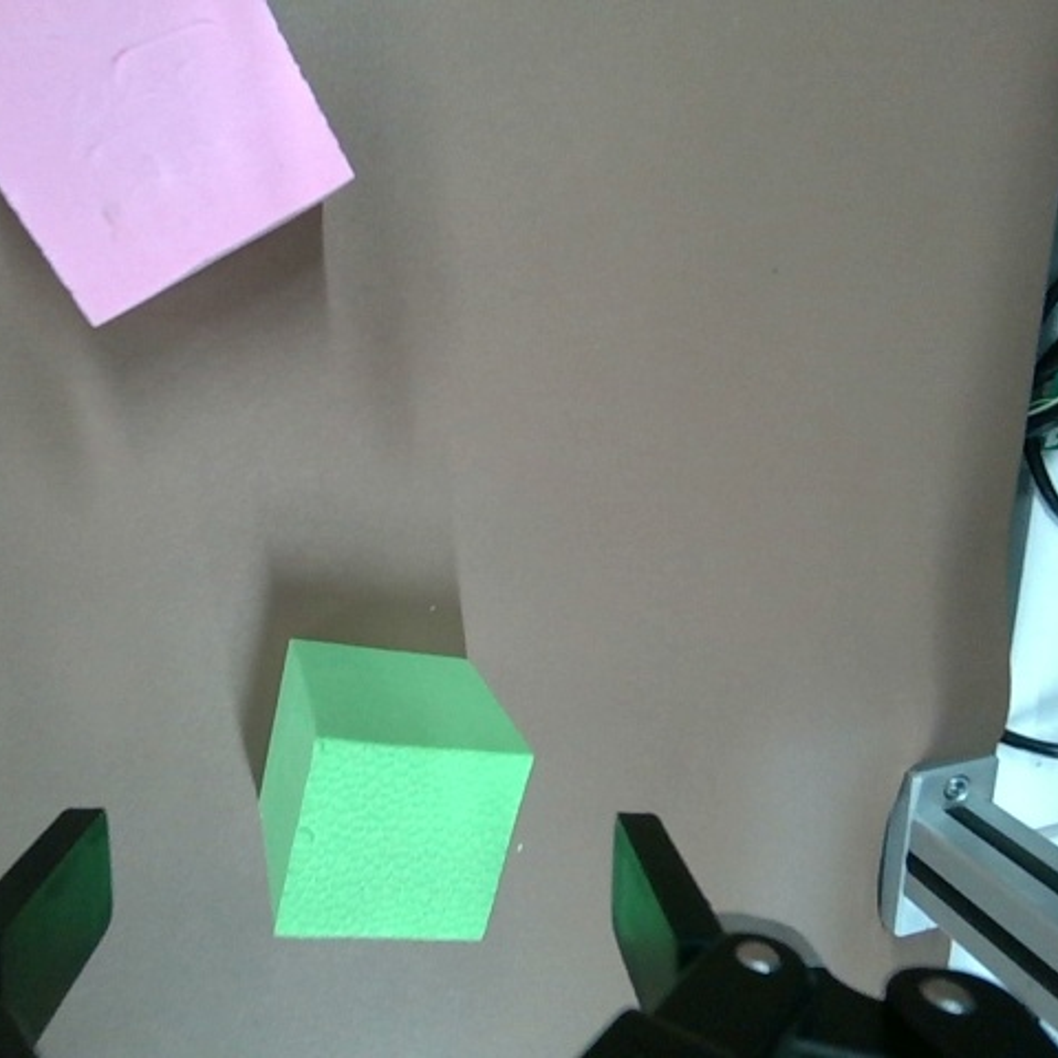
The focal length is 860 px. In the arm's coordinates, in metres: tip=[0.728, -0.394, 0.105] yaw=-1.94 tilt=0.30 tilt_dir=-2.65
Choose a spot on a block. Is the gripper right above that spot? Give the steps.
Block: at (395, 761)
Where the gripper would land: (320, 717)
Offset right in the image ≈ 0.018 m
Offset up in the image ≈ -0.009 m
Image right, in the arm's axes = (cos(yaw), sin(yaw)) = (cos(-1.94), sin(-1.94)) = (-0.361, -0.933)
Image up, in the arm's axes = (-sin(yaw), cos(yaw)) = (0.933, -0.361)
Move = offset right × image right + offset up × image up = 0.018 × (-0.361, -0.933) + (-0.009) × (0.933, -0.361) = (-0.015, -0.014) m
Goal = tip + move = (0.728, -0.394) + (-0.015, -0.014) = (0.713, -0.408) m
Distance to move = √((-0.015)² + (-0.014)²) = 0.021 m
Lined up (within 0.02 m)? 0.021 ≥ 0.02, so no
